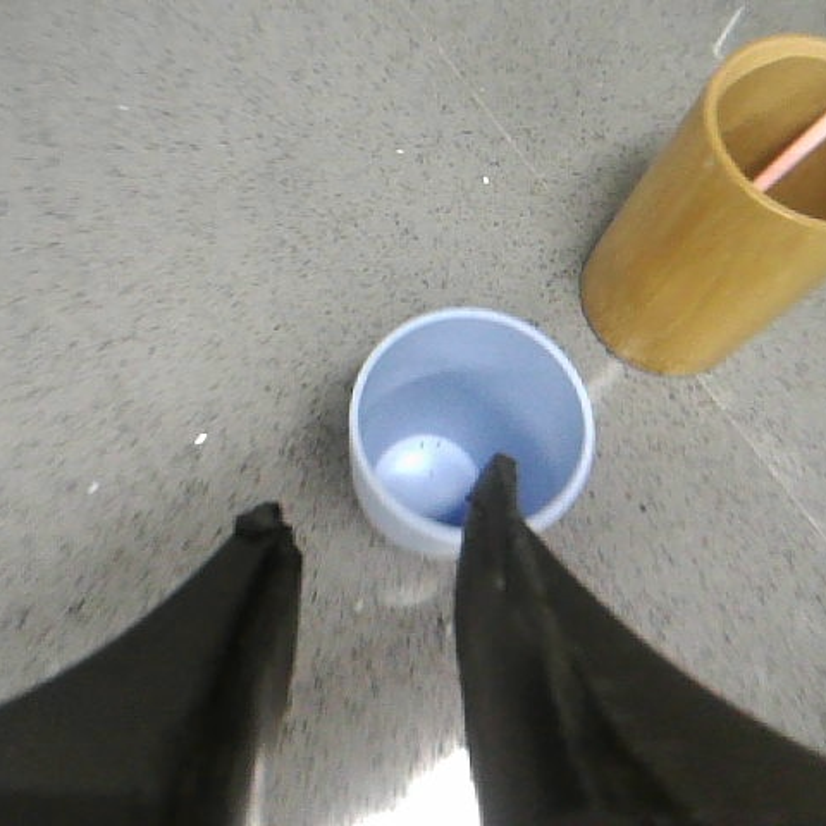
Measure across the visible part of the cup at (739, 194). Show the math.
True size ≈ 7.6 cm
Edges: (683, 122), (812, 287)
Size in the image = √((812 − 683)² + (287 − 122)²) = 209 px
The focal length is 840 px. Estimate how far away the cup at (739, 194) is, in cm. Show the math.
Depth = focal length × true size / size in the image = 840 × 7.6 / 209 = 30.5 cm
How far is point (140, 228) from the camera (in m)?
0.40
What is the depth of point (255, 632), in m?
0.09
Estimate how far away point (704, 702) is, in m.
0.07
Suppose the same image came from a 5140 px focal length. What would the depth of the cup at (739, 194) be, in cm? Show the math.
Depth = focal length × true size / size in the image = 5140 × 7.6 / 209 = 186.9 cm
